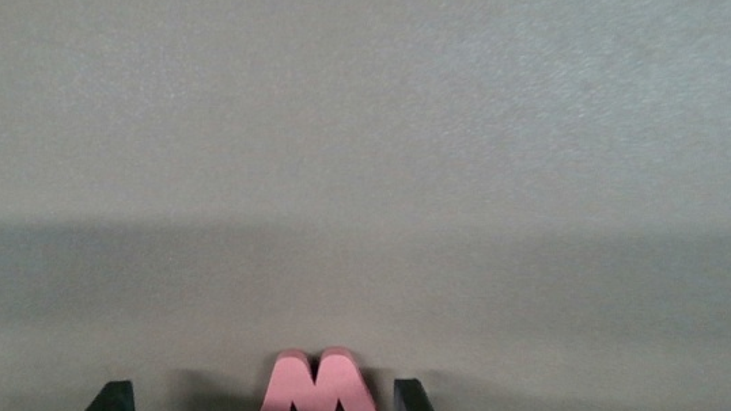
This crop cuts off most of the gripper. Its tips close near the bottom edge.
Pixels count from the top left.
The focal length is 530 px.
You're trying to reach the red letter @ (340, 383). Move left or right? Right.
